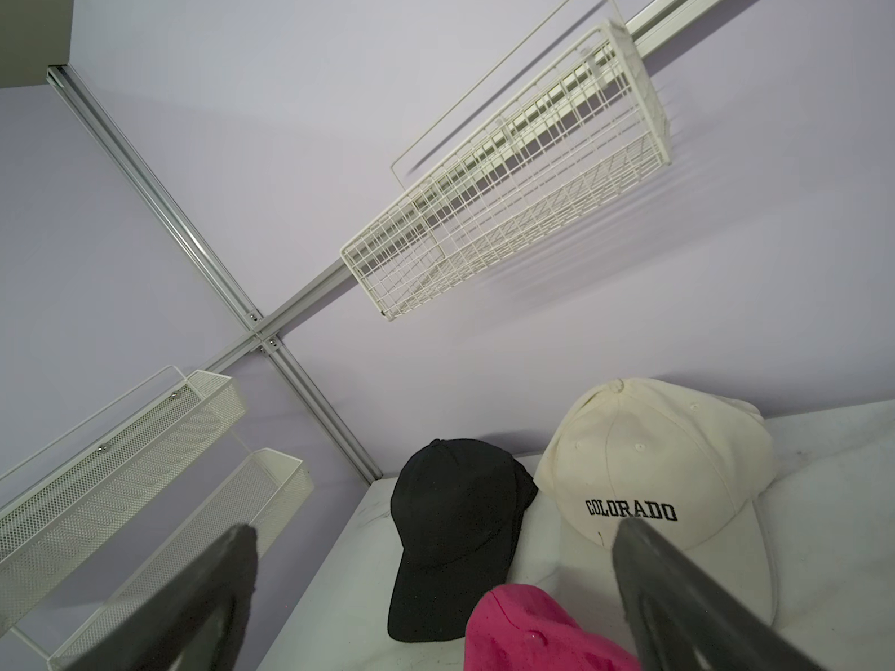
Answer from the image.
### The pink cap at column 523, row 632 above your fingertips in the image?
No.

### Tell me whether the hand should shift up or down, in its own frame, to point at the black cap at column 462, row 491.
In the end effector's frame, pointing straight at the black cap at column 462, row 491 requires the gripper to move down.

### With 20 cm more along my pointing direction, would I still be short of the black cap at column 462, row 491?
yes

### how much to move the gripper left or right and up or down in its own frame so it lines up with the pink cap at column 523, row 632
The sideways and vertical offset from the gripper's axis to the pink cap at column 523, row 632 is 6.8 cm right and 23.6 cm down.

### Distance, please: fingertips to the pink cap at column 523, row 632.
Distance from the claw tips to the pink cap at column 523, row 632 is estimated at 26.5 cm.

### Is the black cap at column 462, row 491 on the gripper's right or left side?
Horizontally, the black cap at column 462, row 491 is offset from the gripper to the right.

